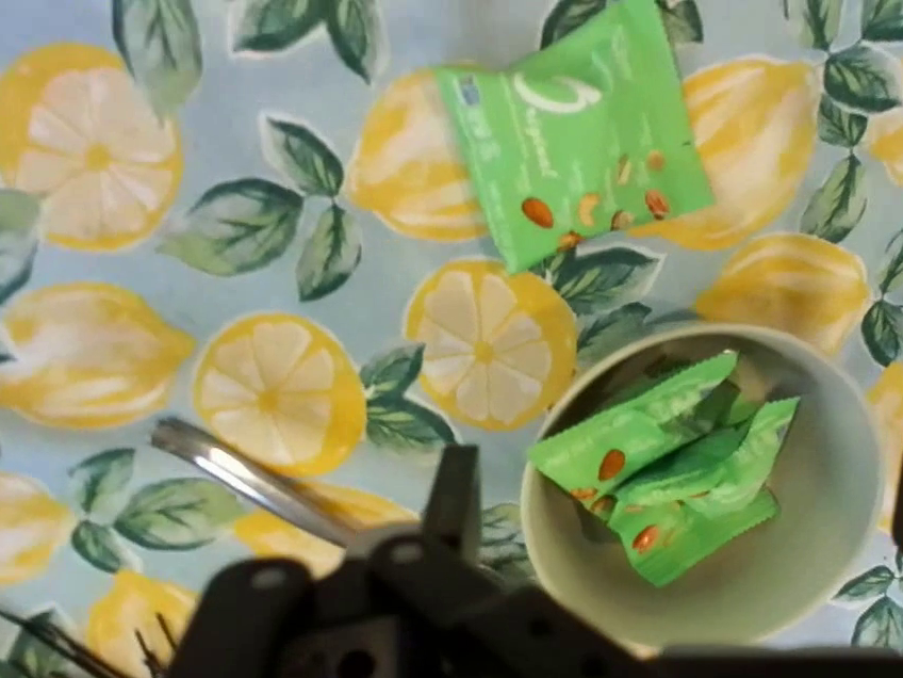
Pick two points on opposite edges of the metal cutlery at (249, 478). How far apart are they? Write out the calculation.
Physical span ≈ 10.3 cm
Edge pixels: (156, 426), (358, 539)
Span in pixels = √((358 − 156)² + (539 − 426)²) = 231 px
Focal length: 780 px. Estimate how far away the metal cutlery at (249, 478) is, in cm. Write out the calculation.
Depth = focal length × physical span / span in pixels = 780 × 10.3 / 231 = 34.8 cm
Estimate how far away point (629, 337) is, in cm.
34.9
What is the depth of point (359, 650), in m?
0.113
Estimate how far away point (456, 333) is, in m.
0.343
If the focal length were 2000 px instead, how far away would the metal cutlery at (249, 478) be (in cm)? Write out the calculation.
Depth = focal length × physical span / span in pixels = 2000 × 10.3 / 231 = 89.2 cm
